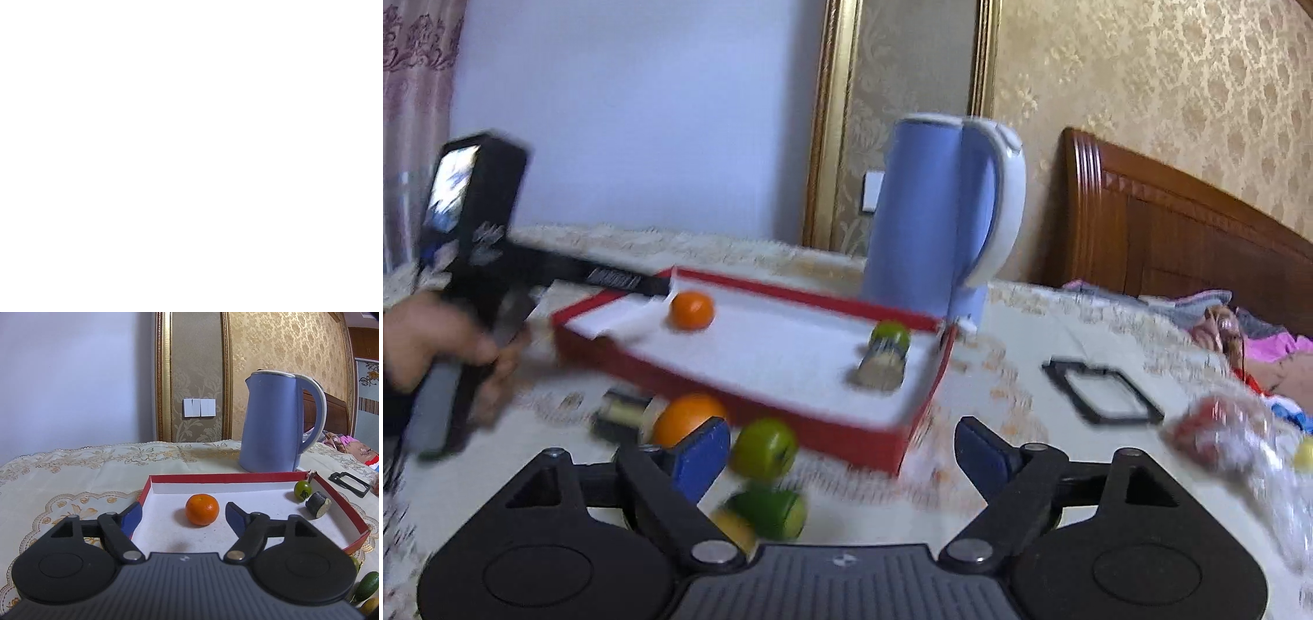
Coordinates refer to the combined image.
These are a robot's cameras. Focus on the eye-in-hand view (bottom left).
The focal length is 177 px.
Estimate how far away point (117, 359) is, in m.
0.71
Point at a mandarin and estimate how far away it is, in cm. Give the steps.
Pixel: (201, 509)
Opposite edges: (184, 507), (219, 512)
Apparent size = sqrt((219 - 184)^2 + (512 - 507)^2) = 35 px
True size: about 4.5 cm
Distance from the camera = focal length * true size / apparent size = 177 * 4.5 / 35 = 22.8 cm
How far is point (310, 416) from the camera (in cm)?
113.4
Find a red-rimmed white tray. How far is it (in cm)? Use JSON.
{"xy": [225, 477], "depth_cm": 29.4}
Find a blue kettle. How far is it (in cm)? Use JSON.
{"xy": [272, 425], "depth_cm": 32.6}
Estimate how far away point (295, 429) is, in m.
0.32
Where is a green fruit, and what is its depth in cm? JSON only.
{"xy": [303, 487], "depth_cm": 25.0}
